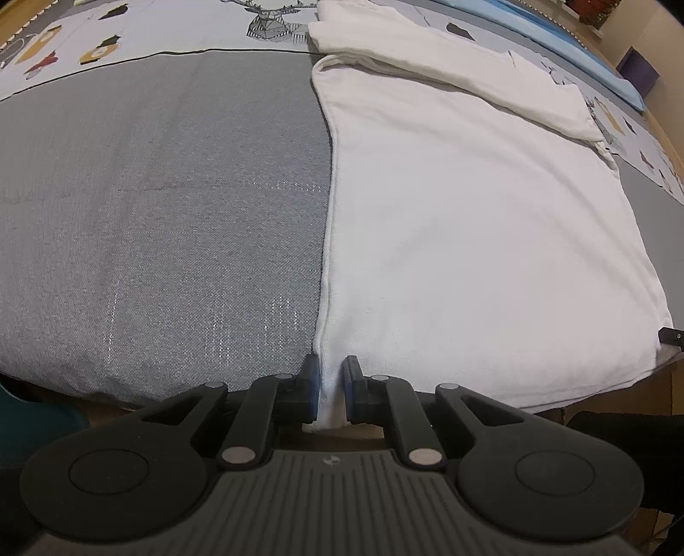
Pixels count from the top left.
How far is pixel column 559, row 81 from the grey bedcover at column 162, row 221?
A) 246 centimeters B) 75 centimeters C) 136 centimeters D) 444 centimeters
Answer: B) 75 centimeters
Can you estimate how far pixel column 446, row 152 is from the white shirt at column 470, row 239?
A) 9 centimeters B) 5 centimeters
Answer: A) 9 centimeters
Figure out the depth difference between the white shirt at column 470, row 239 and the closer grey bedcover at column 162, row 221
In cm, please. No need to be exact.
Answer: 3 centimeters.
